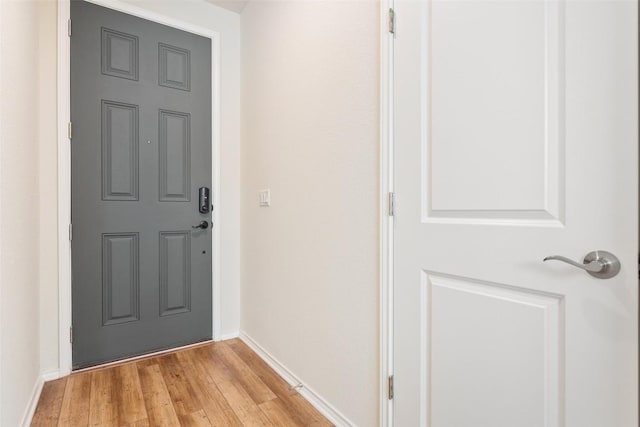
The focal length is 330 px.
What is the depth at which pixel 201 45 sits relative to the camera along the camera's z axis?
8.32 feet

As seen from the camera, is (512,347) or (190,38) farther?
(190,38)

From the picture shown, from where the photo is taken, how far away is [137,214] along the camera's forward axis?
7.52 ft

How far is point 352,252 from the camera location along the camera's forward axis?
4.98ft

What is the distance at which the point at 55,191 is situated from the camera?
203 cm

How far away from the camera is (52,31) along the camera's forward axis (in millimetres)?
2025

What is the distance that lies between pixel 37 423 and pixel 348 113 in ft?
6.90

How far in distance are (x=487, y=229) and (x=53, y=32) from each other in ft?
8.64

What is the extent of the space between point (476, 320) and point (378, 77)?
98cm

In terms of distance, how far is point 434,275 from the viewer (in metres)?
1.16

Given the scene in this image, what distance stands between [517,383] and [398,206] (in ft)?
2.17

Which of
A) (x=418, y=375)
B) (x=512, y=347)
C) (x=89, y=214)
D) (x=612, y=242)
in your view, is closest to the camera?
(x=612, y=242)

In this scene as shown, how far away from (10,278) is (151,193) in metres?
1.05

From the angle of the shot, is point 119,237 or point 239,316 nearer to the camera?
point 119,237

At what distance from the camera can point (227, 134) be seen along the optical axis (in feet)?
8.70

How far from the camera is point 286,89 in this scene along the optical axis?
6.73 ft

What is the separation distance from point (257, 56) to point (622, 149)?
2.26 m

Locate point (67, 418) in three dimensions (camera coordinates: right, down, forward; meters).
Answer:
(-1.25, 1.02, 1.65)

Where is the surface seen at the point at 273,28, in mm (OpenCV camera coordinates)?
(-309, -1230, 2205)

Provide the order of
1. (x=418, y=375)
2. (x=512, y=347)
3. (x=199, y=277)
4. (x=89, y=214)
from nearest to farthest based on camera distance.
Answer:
(x=512, y=347)
(x=418, y=375)
(x=89, y=214)
(x=199, y=277)

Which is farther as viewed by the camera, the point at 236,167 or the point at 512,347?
the point at 236,167

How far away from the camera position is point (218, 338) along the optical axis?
102 inches

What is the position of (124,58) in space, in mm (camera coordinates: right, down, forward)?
(-1326, -1051, 2250)
